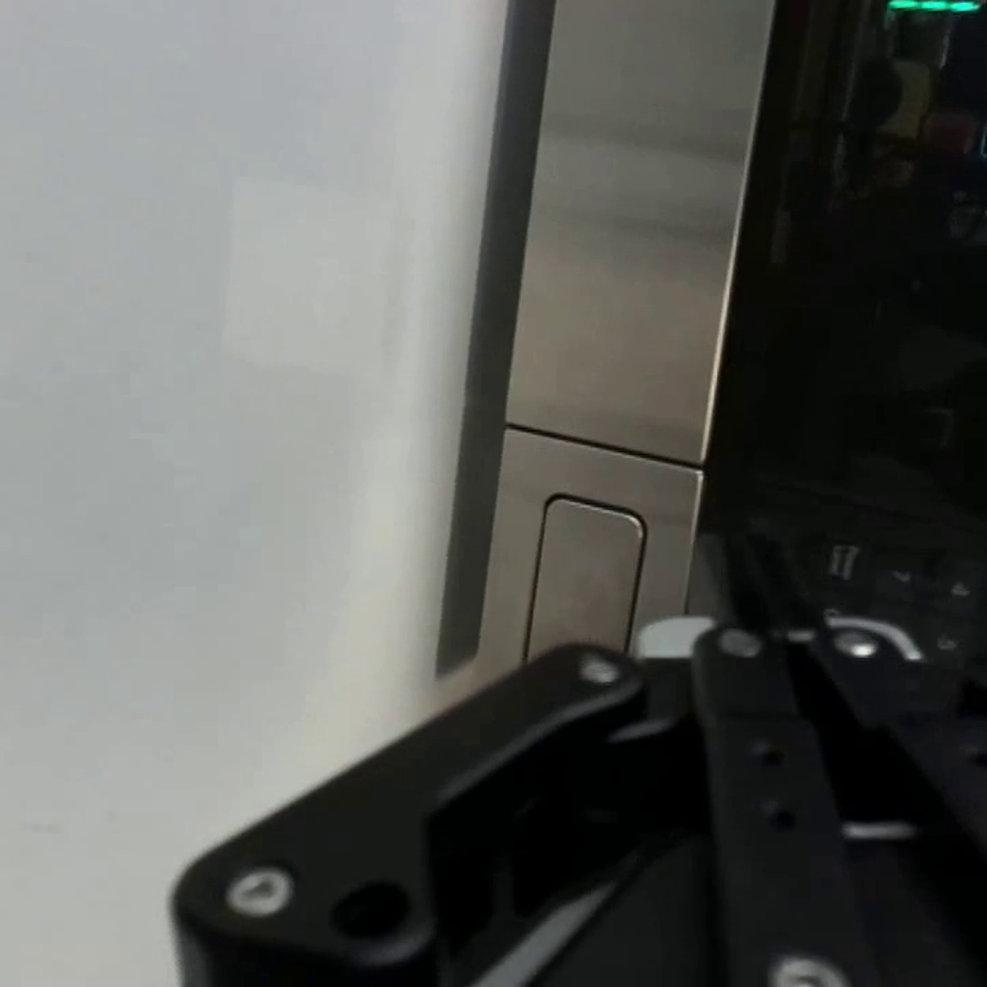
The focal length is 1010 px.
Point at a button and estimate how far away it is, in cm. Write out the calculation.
Pixel: (584, 576)
Edges: (536, 576), (636, 591)
Size in the image = sqrt((636 - 536)**2 + (591 - 576)**2) = 101 px
True size ~ 3.0 cm
Depth = focal length * true size / size in the image = 1010 * 3.0 / 101 = 30.0 cm
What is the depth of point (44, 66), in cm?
14.9
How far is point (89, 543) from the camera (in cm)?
17.9
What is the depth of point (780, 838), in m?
0.086
